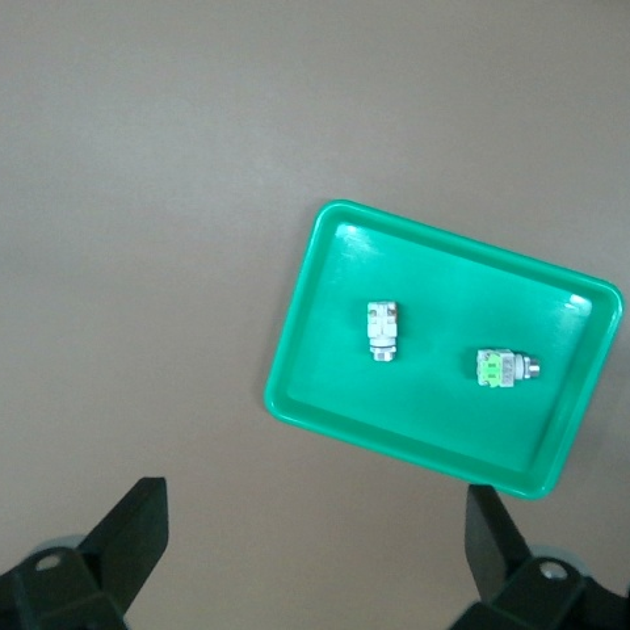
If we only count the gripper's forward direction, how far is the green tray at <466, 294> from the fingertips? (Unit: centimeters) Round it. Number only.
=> 40
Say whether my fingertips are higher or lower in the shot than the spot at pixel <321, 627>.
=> higher
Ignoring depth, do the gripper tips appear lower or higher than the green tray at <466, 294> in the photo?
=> lower
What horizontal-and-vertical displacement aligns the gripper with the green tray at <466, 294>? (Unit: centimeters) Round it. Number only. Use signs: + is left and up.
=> (-14, 6)
